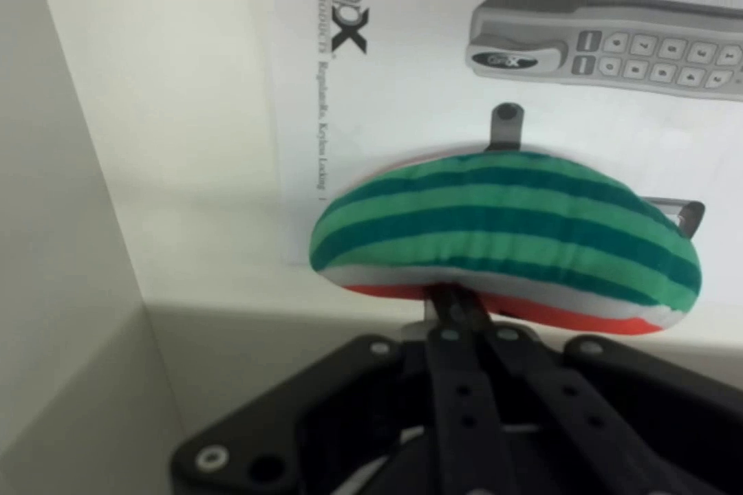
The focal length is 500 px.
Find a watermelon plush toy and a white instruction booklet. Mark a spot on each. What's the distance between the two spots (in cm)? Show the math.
Watermelon plush toy: at (512, 224), depth ≈ 15.3 cm
White instruction booklet: at (637, 84), depth ≈ 15.5 cm
Gap across the image ≈ 5.8 cm
Depth gap = 15.5 - 15.3 = 0.2 cm
Straight-line distance = √(gap across the image² + depth gap²) = √(5.8² + 0.2²) = 5.8 cm
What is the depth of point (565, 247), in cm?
15.1
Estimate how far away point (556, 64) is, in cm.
15.4
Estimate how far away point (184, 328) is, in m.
0.254
